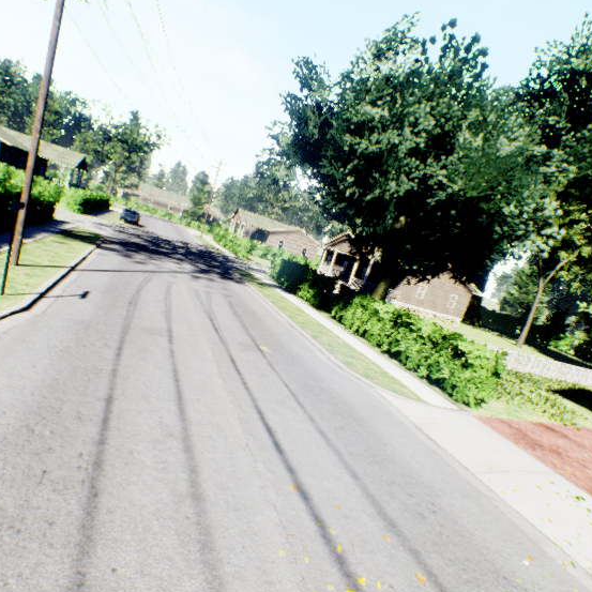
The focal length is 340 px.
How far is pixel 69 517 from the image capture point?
3506 mm

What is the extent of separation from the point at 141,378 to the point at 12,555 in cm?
380

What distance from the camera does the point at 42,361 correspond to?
6.21 m

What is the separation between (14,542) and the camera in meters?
3.12

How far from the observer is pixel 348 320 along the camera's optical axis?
17883 mm

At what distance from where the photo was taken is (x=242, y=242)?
1612 inches

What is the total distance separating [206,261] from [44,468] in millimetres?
24486

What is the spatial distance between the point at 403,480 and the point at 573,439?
376 inches

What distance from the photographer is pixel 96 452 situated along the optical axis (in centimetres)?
448

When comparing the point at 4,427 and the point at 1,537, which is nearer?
the point at 1,537

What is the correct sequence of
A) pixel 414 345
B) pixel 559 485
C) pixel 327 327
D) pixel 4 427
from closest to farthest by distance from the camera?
pixel 4 427, pixel 559 485, pixel 414 345, pixel 327 327

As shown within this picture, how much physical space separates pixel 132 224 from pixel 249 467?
136 feet

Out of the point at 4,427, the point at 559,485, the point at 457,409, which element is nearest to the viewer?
the point at 4,427

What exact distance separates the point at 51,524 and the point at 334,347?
10.7m

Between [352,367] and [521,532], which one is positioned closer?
[521,532]

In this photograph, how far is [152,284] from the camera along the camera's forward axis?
14.7 metres

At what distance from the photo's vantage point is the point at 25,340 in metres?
6.73

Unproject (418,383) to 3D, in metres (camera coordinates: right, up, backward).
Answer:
(4.31, -3.11, -12.03)

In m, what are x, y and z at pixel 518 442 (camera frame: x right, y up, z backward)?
(6.38, -4.21, -9.71)

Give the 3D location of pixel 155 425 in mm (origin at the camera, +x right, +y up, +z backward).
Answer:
(-2237, -2074, -5416)

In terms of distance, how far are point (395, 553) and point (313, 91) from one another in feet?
63.5

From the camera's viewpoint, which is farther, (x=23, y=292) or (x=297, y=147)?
(x=297, y=147)

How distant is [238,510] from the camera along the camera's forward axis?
428 centimetres
